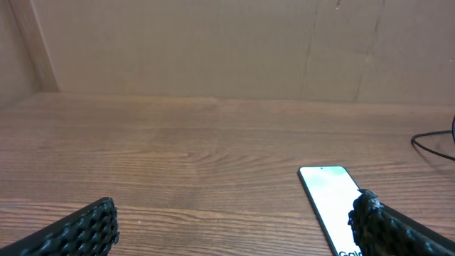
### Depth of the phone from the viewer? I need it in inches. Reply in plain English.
The phone sits about 12.9 in away.

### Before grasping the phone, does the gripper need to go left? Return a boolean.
false

